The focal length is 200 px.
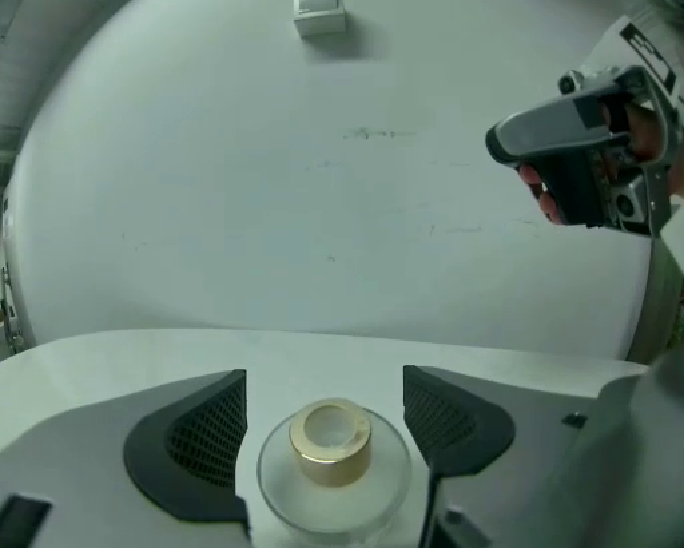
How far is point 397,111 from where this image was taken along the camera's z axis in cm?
26.1

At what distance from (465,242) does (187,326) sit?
56.2cm

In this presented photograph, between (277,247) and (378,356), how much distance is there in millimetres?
235

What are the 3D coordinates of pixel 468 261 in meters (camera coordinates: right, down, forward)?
(0.204, -0.021, 0.299)

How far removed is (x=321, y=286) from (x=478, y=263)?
0.262 meters

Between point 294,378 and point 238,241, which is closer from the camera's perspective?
point 294,378

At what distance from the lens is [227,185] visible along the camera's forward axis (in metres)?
0.299

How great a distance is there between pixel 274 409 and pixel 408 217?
34.8cm

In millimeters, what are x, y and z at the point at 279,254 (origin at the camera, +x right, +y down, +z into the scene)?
(-100, -32, 317)

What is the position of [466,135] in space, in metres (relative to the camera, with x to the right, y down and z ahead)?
(0.202, -0.222, 0.261)

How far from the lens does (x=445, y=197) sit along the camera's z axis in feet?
0.930

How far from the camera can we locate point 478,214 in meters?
0.284

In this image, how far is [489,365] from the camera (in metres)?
0.252

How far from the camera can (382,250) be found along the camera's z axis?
30.4 cm

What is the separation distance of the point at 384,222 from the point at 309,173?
0.450 ft

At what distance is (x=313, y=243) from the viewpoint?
0.310 meters

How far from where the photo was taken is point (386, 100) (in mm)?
258

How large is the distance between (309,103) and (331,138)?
0.247 feet

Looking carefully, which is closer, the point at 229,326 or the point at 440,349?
the point at 440,349

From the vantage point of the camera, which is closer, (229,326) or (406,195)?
(406,195)

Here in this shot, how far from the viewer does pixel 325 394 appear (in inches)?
10.40
